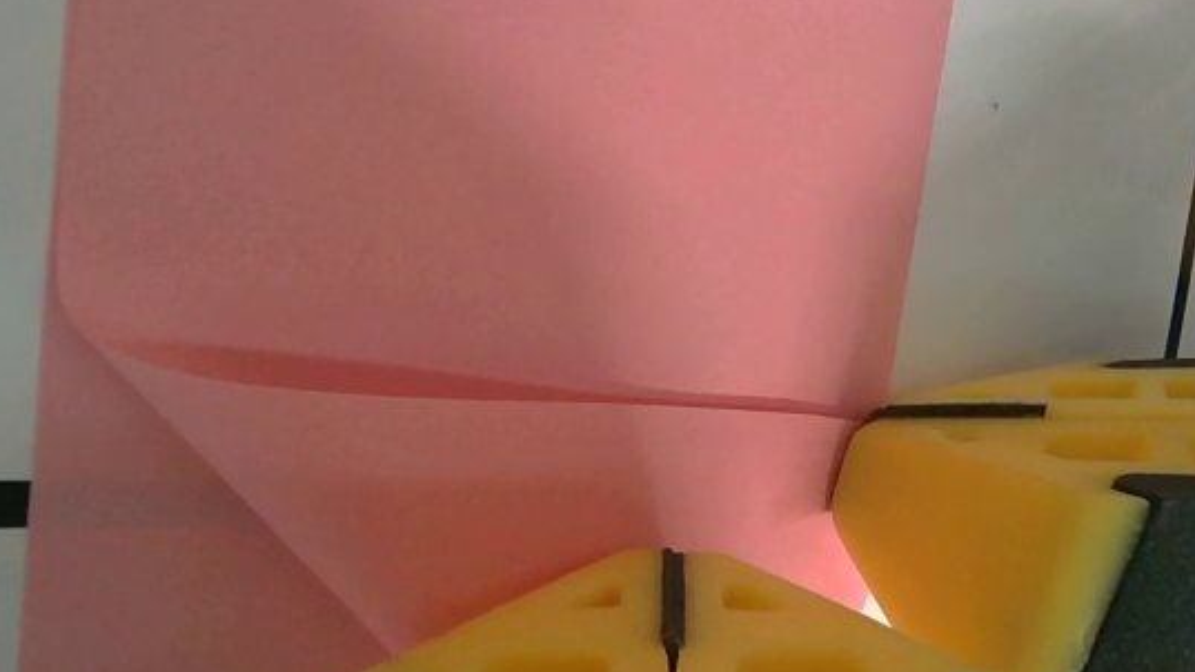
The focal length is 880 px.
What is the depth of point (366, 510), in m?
0.086
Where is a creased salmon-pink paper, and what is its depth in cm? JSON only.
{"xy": [504, 65], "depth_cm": 8.9}
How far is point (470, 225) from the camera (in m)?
0.089
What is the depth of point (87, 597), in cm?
7.5
